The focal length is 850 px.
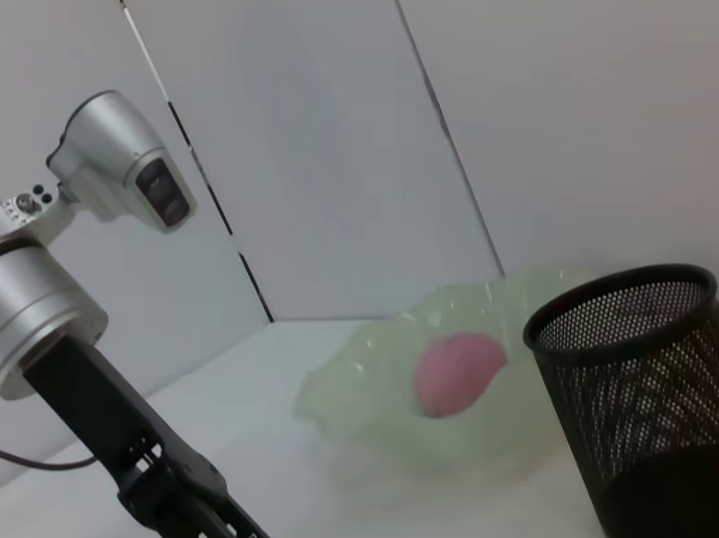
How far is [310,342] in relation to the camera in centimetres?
87.7

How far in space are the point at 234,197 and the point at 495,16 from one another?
1.464ft

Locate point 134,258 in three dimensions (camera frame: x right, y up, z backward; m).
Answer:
(-0.245, 0.012, -0.931)

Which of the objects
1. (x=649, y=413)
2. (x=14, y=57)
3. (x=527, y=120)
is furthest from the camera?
(x=14, y=57)

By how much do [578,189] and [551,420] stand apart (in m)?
0.182

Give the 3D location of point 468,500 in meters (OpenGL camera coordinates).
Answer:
(0.060, -0.127, -0.470)

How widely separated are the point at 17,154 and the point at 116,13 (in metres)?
0.188

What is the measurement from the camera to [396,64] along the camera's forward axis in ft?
2.200

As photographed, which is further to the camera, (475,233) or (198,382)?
(198,382)

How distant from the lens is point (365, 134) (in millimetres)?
738

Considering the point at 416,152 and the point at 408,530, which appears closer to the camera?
the point at 408,530

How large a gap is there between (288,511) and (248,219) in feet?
1.519

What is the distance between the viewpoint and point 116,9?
921 millimetres

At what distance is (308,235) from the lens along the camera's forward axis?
879mm

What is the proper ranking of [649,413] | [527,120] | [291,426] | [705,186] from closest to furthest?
[649,413] → [705,186] → [527,120] → [291,426]

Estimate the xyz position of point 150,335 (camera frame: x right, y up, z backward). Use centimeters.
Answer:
(-23.0, -7.4, -94.1)

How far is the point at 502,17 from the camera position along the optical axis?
578 mm

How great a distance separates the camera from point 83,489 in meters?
0.741

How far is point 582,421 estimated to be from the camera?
35.8cm

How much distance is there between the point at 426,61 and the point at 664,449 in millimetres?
385

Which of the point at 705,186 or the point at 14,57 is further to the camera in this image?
the point at 14,57

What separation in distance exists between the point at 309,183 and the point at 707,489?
549 millimetres

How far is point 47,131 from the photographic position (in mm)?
880
